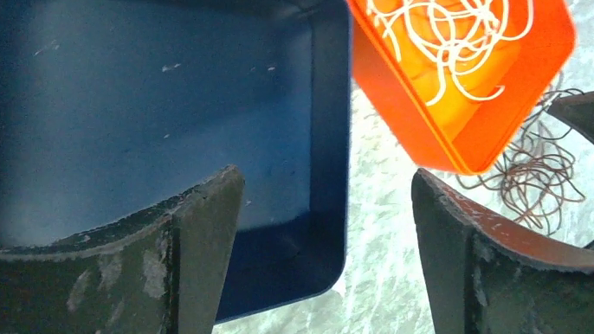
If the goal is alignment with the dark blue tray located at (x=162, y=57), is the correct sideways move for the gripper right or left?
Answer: Left
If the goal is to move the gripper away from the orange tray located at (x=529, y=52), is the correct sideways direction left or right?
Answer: Left
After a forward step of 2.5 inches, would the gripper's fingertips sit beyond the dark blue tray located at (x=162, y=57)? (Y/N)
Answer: N
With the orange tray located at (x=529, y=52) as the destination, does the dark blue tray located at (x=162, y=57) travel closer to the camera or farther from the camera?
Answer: Farther
